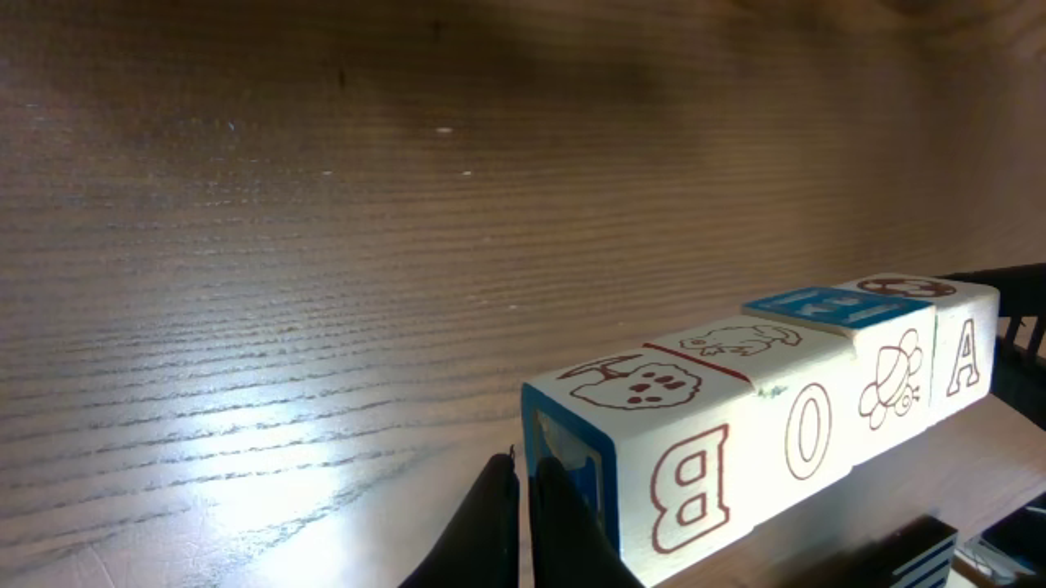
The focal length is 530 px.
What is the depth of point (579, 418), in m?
0.091
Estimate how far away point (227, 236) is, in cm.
16.9
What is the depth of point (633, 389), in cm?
10.0
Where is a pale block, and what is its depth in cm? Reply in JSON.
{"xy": [796, 361], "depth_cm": 10.3}
